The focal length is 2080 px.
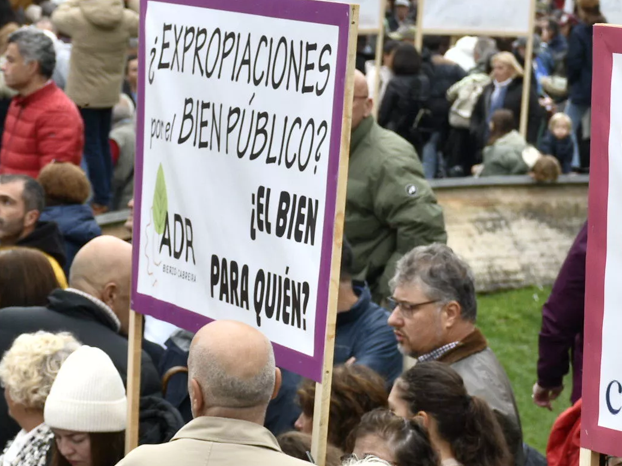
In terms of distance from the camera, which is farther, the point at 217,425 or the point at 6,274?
the point at 6,274

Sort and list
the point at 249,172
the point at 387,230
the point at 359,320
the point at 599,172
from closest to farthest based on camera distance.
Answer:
the point at 599,172 < the point at 249,172 < the point at 359,320 < the point at 387,230

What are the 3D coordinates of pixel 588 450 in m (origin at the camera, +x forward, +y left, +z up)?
(4.81, -0.64, -0.51)

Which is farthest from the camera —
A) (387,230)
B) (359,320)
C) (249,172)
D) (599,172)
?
(387,230)

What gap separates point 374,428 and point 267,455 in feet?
0.96

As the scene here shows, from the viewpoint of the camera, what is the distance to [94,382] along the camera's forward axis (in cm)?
565

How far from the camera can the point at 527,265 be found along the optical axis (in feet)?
46.8

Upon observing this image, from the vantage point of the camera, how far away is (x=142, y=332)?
21.6 feet

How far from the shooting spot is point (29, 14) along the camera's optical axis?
16.4 meters

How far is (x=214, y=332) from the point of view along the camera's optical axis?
5.01 m

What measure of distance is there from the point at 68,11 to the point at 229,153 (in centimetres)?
722

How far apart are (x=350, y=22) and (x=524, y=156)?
29.0 ft

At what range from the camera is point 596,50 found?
4784mm

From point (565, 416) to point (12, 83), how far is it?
4653 mm

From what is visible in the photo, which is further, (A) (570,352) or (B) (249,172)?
(A) (570,352)

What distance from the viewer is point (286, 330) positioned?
5.84 meters

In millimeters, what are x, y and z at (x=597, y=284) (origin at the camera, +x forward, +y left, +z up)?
(4846, -671, -120)

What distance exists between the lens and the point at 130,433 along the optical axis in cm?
576

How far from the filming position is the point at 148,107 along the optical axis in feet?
21.4

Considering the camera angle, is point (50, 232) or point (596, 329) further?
point (50, 232)

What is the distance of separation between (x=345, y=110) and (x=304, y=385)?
1151mm

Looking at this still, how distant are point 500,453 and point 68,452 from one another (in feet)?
3.84

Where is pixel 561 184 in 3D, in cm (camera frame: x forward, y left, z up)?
(1430, -173, 34)
